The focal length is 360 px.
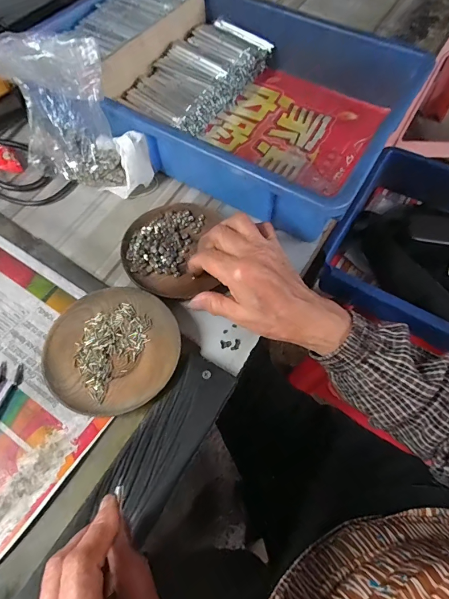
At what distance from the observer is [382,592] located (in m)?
0.248

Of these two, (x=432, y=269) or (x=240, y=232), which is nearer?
(x=240, y=232)

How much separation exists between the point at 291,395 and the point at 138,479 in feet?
1.094

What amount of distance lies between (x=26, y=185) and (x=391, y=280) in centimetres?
50.6

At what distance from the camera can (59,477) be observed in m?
0.273

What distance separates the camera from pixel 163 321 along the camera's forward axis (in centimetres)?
32.8

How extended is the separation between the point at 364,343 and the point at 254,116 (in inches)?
13.79

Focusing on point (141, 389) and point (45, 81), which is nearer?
point (141, 389)

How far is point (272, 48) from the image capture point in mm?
509

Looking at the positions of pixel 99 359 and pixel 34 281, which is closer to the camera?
pixel 99 359

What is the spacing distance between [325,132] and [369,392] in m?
0.344

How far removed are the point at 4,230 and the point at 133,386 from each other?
237 mm

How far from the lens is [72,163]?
420mm

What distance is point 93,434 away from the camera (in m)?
0.292

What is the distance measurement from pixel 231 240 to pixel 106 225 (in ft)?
0.538

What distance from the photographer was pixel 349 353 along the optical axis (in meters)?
0.299

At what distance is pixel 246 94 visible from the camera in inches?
20.39

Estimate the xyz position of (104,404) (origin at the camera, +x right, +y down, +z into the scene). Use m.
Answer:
(-0.098, 0.087, 0.292)

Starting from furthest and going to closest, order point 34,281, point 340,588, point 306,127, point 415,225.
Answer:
1. point 415,225
2. point 306,127
3. point 34,281
4. point 340,588

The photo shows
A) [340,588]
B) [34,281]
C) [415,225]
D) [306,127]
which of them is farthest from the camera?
[415,225]

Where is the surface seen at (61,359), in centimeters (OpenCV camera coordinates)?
(-14.2, 5.3, 31.2)

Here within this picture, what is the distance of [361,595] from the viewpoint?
0.262 m

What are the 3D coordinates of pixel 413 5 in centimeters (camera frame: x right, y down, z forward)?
(32.6, -50.6, 64.2)
